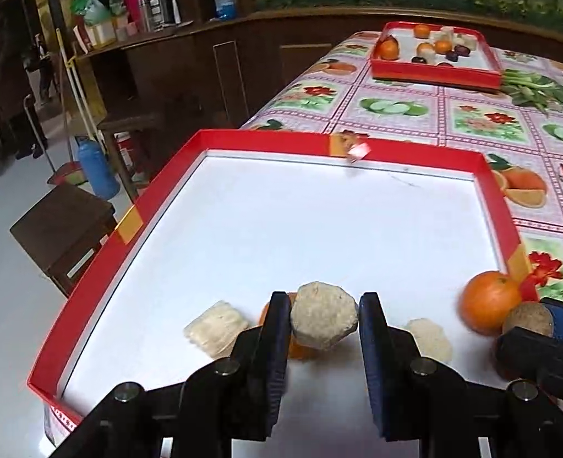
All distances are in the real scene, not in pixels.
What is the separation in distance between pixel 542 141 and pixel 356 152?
24.1 cm

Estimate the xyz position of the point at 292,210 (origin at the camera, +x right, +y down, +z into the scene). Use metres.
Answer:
(0.008, -0.014, 0.255)

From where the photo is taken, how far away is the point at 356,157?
0.270m

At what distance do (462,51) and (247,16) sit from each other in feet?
3.513

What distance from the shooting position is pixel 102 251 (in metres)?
0.203

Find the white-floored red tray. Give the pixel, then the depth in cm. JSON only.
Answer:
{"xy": [328, 143], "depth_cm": 28.4}

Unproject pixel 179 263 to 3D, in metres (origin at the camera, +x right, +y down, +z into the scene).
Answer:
(-0.070, 0.024, 0.226)

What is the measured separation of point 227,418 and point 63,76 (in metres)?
2.220

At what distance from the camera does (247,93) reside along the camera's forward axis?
151.6cm

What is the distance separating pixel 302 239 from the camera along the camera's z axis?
0.232 meters

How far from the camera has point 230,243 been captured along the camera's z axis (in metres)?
0.236

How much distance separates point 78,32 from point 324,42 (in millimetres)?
1337

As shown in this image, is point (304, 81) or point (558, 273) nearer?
point (558, 273)

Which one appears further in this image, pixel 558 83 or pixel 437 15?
pixel 437 15

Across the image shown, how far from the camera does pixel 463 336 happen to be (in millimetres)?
162

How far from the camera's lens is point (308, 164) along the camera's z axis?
0.297 metres

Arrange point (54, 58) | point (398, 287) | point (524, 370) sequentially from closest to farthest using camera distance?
point (524, 370) → point (398, 287) → point (54, 58)

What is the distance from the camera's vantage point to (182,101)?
1.365 m
